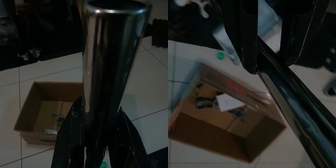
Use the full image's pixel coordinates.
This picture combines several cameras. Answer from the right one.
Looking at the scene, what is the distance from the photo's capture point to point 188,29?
0.599m

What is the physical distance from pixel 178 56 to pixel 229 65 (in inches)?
7.64

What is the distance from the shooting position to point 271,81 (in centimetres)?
8.9

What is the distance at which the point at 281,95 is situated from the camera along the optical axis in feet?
0.268

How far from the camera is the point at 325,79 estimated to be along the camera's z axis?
858 millimetres

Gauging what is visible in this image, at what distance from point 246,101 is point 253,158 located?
12.26 inches

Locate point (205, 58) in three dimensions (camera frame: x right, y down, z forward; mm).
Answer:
(-179, -99, 663)

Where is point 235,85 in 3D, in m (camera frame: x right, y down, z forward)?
(-0.067, 0.005, 0.688)

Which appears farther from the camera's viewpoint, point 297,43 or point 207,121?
point 207,121

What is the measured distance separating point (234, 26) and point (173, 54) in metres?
0.633

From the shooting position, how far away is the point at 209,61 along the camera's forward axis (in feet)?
2.204

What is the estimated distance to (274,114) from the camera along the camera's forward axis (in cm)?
70.4

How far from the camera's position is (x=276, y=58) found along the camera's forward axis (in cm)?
9.7

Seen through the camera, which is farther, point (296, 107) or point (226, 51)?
point (226, 51)

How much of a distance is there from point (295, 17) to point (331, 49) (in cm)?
79.6

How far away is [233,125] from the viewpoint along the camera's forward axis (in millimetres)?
833

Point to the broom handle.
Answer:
(308, 125)

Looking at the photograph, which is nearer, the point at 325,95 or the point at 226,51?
the point at 226,51
